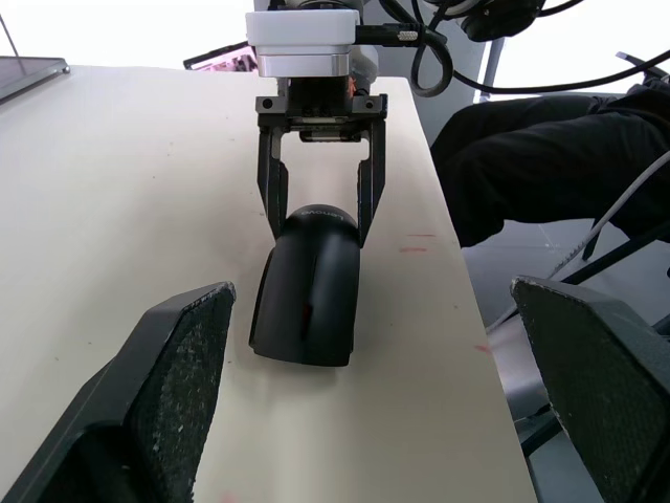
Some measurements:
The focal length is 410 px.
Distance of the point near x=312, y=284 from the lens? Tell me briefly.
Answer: 219 millimeters, roughly.
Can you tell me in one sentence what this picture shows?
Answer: A black two-fingered robot gripper with a white housing is at a smooth black rounded object on a pale tabletop, with another gripper's dark fingers in the foreground and a person in dark trousers seated at the right.
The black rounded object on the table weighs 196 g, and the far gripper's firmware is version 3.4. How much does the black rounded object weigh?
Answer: 196 g
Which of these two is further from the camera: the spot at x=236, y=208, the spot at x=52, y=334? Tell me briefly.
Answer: The spot at x=236, y=208 is further away.
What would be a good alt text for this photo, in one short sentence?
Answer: A robot gripper reaches a black rounded object on a pale table.
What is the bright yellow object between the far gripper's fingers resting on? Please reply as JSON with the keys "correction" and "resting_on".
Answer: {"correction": "The object is black, not bright yellow.", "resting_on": "a pale tabletop"}
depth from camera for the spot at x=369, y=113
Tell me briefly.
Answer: 232 millimeters or so.
